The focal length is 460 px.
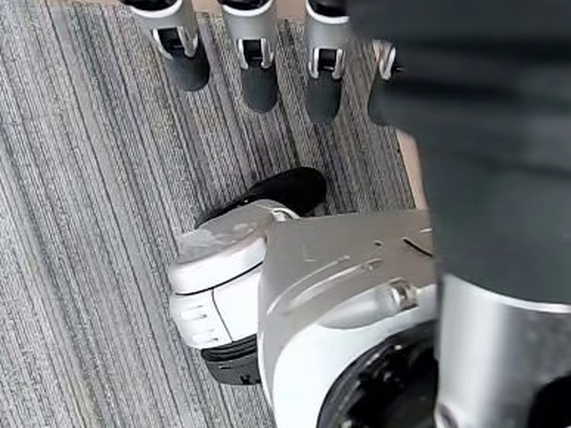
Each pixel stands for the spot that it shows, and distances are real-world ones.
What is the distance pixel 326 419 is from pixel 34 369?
0.59m

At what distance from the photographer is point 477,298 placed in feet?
0.21

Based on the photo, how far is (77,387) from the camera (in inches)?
23.24

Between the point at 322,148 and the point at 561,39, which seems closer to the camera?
the point at 561,39

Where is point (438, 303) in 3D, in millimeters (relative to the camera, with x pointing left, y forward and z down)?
(-24, 73, 14)

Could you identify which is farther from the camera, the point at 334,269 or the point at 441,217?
the point at 334,269

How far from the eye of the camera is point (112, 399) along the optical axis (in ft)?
1.96

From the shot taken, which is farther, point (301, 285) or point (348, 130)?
point (348, 130)

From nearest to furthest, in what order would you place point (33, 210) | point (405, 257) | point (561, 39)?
point (561, 39) → point (405, 257) → point (33, 210)

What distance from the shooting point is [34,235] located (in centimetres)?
58.7

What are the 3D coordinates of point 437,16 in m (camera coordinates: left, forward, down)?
(-0.017, 0.053, -0.022)

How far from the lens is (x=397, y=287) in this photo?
0.13 metres

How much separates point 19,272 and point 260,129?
0.36m

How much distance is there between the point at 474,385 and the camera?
2.70 inches

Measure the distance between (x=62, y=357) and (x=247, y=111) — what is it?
400 mm

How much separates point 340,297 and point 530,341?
0.08 m

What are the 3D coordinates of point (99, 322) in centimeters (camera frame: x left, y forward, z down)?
(24.1, 59.6, 14.1)

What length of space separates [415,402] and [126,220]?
1.823 ft

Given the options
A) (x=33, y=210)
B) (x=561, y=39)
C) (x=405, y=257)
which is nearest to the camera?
(x=561, y=39)

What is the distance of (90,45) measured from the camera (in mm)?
597

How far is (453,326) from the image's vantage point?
69mm

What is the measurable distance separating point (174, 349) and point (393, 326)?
53.9cm

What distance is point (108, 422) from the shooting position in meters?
0.59
